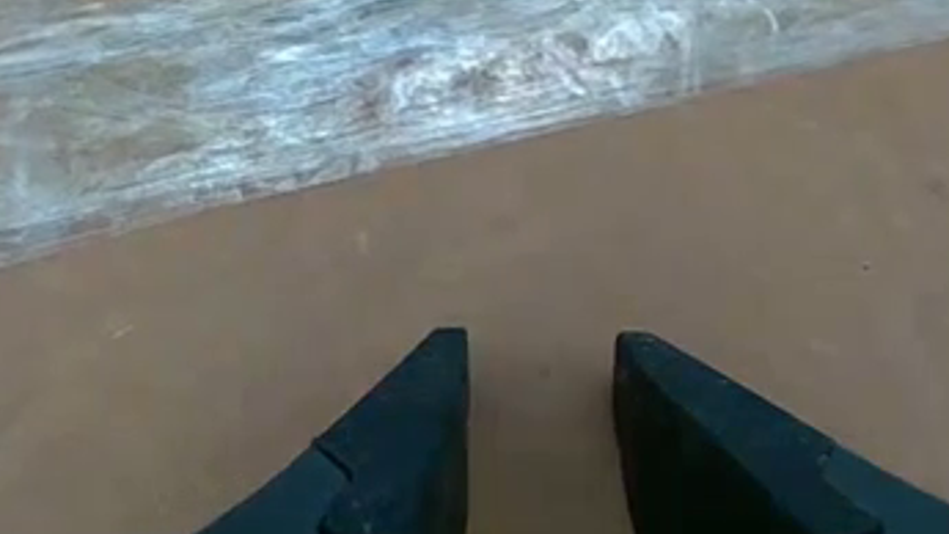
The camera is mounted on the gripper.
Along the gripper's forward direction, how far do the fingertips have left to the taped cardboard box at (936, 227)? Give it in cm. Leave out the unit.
1.5
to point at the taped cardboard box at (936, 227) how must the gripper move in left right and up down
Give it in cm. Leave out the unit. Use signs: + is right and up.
5.2, 1.5
